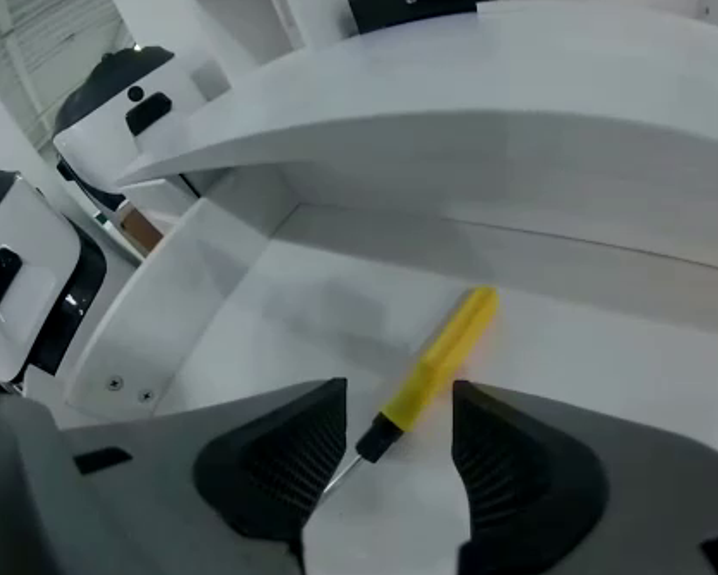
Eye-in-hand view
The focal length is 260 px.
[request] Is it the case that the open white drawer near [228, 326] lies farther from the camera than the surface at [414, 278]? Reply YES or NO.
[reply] YES
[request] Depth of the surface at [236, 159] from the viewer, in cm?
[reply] 12.4 cm
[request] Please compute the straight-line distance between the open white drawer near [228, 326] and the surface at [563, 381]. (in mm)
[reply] 255 mm
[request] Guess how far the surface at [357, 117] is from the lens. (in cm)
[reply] 7.3 cm
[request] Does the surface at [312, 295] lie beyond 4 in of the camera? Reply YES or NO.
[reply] YES
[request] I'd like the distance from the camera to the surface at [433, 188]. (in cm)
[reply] 18.0 cm
